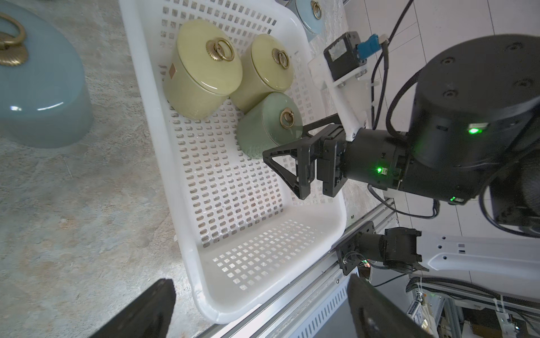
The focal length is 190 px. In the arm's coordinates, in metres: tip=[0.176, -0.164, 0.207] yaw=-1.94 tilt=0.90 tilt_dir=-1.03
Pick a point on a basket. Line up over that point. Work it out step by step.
Basket: pixel (252, 235)
Going straight down, the gripper lands at: (197, 252)
Offset right in the image ≈ 0.110 m
Offset up in the image ≈ 0.002 m
Image right, in the arm's axes = (cos(yaw), sin(yaw)) = (cos(-1.94), sin(-1.94)) = (-0.361, -0.933)
Image up, in the arm's axes = (-sin(yaw), cos(yaw)) = (0.933, -0.361)
Move = offset right · image right + offset up · image up = 0.110 · (-0.361, -0.933) + 0.002 · (0.933, -0.361) = (-0.038, -0.103) m
New position = tip + move = (0.176, -0.164) + (-0.038, -0.103) = (0.138, -0.267) m
Distance to move = √((-0.038)² + (-0.103)²) = 0.110 m
Lined up to begin with (within 0.02 m)? 0.110 ≥ 0.02, so no
